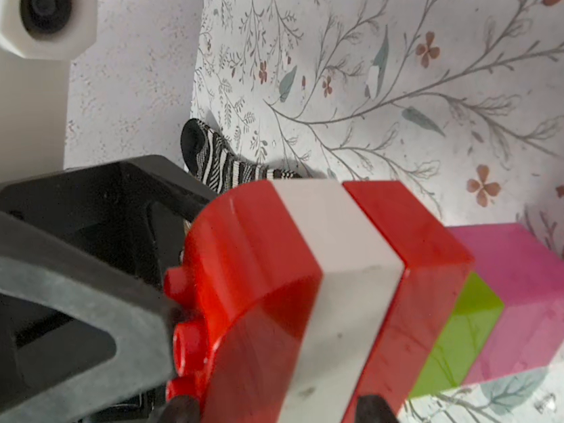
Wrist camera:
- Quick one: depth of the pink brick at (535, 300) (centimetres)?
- Approximately 13.0 cm.
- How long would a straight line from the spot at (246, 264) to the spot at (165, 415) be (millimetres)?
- Approximately 30 mm.
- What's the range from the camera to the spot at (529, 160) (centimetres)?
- Approximately 15.6 cm.
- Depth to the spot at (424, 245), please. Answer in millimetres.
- Approximately 105 mm.
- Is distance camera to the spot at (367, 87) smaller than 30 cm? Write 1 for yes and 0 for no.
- 1
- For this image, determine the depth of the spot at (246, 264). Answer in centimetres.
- Approximately 9.3 cm.
